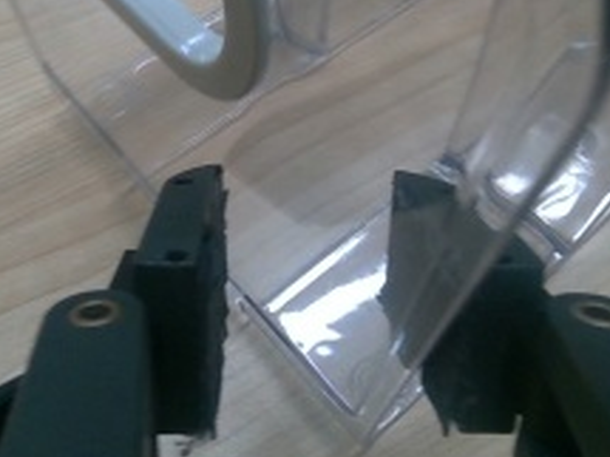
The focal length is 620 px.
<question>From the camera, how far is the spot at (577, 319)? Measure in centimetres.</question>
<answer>7.6 cm or so.</answer>
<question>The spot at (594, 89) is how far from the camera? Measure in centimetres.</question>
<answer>Depth: 20.9 cm.</answer>
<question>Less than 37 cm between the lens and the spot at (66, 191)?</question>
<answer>yep</answer>
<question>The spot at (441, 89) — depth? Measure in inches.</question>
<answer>That's 8.2 in.</answer>
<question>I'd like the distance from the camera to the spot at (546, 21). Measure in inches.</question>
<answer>Somewhere near 8.8 in.</answer>
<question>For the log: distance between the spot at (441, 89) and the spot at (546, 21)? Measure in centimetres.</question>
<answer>Looks like 5.1 cm.</answer>
